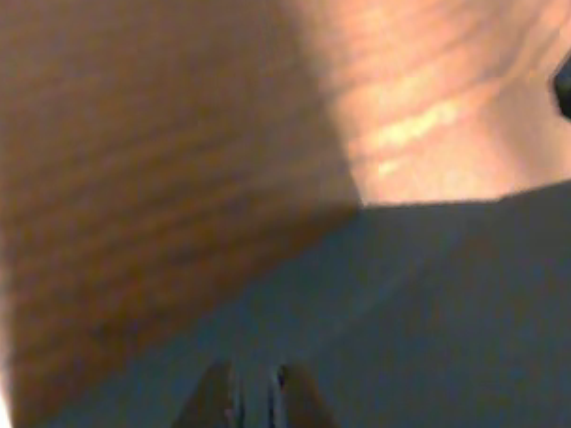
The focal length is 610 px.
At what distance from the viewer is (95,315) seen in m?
0.246

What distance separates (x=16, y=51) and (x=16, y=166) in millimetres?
44

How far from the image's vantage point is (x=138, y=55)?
0.257 metres

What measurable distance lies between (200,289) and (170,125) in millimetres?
74

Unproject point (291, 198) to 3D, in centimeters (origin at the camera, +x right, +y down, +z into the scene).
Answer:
(0.2, -0.8, 31.1)

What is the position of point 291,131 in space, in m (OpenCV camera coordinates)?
(0.003, -0.043, 0.311)

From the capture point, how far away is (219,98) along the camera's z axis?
28.4 centimetres

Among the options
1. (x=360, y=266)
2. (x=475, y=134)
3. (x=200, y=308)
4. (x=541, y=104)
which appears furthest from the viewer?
(x=541, y=104)

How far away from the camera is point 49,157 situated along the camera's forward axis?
0.234 metres

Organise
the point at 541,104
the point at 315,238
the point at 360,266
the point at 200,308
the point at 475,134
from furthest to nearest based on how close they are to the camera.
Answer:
the point at 541,104, the point at 475,134, the point at 315,238, the point at 200,308, the point at 360,266

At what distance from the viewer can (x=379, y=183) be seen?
35.3 cm

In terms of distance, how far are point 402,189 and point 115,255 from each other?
182 millimetres

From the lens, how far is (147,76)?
261mm

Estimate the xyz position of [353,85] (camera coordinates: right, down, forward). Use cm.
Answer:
(3.8, -7.2, 34.0)

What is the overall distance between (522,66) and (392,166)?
16.8cm

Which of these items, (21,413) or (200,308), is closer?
(21,413)

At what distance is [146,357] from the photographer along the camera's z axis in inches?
10.02

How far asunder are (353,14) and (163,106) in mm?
136

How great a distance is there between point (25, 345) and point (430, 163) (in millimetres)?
255

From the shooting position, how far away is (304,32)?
1.041 feet

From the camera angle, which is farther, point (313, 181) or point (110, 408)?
point (313, 181)

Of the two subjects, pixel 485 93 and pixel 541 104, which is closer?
pixel 485 93

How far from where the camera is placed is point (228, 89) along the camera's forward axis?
287mm
